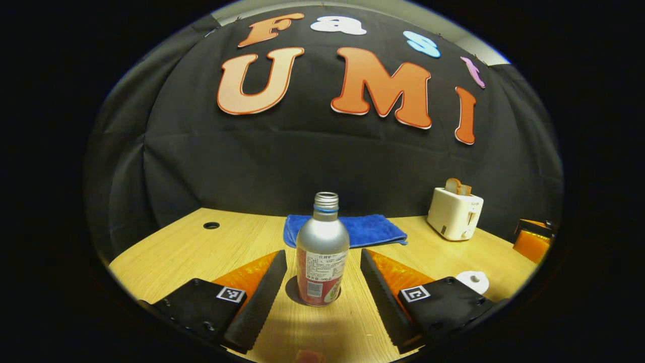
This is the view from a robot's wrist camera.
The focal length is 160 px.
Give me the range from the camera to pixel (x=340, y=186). 48.3 centimetres
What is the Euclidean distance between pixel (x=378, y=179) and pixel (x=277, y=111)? 38.4 centimetres
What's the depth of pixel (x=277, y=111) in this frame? 39.3 centimetres
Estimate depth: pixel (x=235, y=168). 43.0 centimetres
